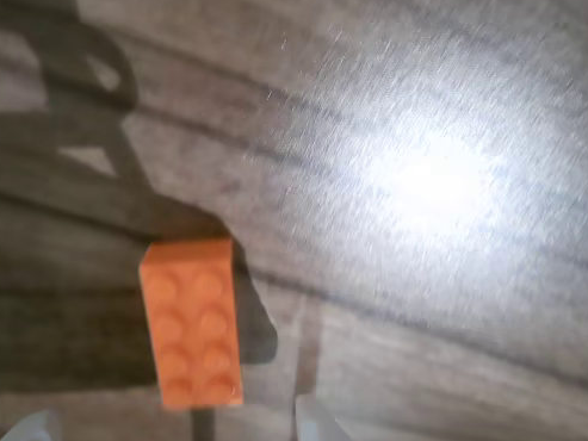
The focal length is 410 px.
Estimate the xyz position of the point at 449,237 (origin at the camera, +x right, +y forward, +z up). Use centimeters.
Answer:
(3.8, 10.8, -0.5)

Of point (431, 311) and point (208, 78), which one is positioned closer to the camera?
point (208, 78)

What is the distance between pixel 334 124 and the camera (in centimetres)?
9.7

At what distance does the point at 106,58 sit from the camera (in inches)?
3.41

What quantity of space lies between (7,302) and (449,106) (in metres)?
0.114

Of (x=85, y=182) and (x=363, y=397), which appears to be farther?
(x=363, y=397)

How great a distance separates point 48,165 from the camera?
89 millimetres

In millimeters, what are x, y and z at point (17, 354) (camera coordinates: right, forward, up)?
(-71, 97, -34)

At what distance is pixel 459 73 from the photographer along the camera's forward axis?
3.91 inches

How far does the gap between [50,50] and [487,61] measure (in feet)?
0.306

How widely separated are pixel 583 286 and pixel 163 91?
0.116 m

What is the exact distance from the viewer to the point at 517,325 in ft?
0.383

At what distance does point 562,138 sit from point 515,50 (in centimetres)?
2.4

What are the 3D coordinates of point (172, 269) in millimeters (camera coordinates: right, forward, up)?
(-26, 87, -11)

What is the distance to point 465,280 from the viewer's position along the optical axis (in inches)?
4.39

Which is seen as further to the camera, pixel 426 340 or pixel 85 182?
pixel 426 340

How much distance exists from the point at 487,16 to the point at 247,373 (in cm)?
10.0

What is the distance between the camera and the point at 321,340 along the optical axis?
0.109m

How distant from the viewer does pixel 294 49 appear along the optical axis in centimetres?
9.2

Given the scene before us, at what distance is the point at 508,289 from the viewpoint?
11.4cm

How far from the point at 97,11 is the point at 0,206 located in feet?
0.157
